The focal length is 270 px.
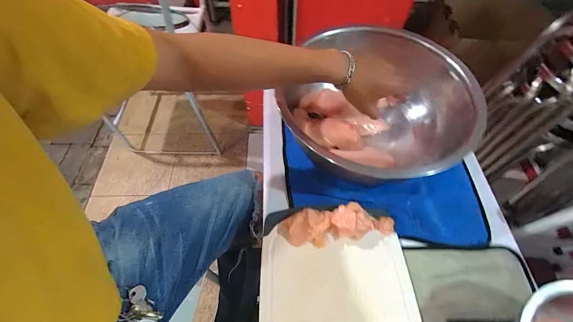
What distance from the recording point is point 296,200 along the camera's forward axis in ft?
1.70

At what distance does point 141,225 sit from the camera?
0.45m

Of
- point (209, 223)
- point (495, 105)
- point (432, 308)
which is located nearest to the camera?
point (432, 308)

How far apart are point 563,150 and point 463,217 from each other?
1.377 ft

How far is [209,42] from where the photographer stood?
362 millimetres

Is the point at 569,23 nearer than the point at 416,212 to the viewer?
No

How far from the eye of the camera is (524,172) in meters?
1.08

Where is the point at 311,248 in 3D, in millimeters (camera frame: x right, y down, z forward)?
(41, 146, 455)

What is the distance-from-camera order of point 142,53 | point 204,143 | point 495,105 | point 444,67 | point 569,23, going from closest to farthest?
point 142,53, point 444,67, point 569,23, point 495,105, point 204,143

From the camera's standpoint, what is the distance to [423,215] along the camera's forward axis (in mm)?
498

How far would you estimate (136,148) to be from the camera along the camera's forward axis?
1.17 m

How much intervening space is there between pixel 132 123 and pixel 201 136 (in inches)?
13.95

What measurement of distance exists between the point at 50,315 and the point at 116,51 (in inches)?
10.51

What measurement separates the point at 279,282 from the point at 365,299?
0.14 metres

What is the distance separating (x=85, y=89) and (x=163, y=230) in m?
0.27

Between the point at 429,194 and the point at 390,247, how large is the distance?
5.32 inches

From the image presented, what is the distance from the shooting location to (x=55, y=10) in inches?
8.54

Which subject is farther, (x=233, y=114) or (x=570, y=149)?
(x=233, y=114)

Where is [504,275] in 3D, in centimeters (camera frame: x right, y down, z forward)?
(35.1, 18.4, 44.0)

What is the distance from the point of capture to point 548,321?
36.4 centimetres

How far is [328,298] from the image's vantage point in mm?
421

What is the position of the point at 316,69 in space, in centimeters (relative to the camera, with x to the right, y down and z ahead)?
(4.2, -12.9, 38.4)

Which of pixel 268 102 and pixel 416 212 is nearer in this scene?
pixel 416 212
